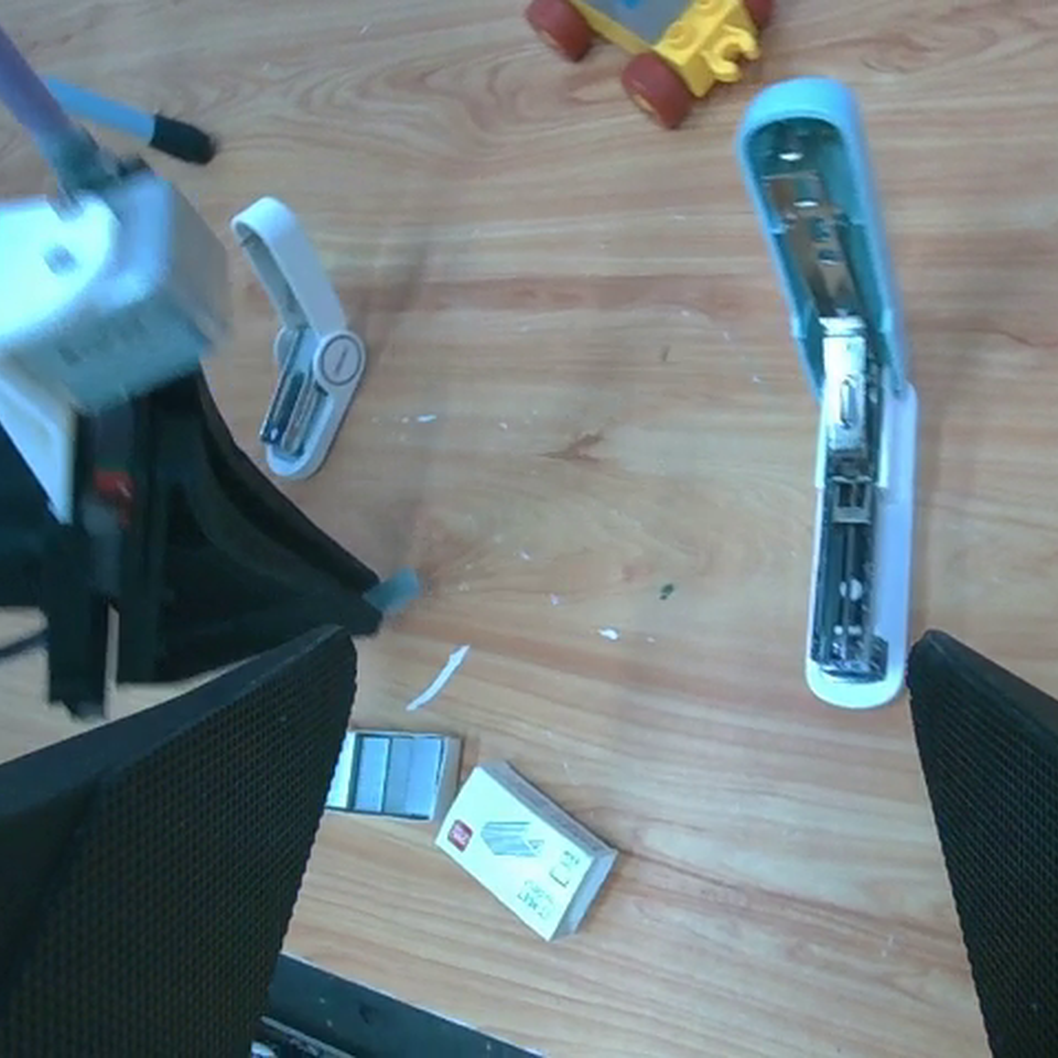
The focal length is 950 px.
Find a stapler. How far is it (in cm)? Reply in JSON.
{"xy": [801, 131], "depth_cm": 22.2}
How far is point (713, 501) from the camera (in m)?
0.327
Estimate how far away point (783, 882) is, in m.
0.286
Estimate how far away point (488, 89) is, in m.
0.418
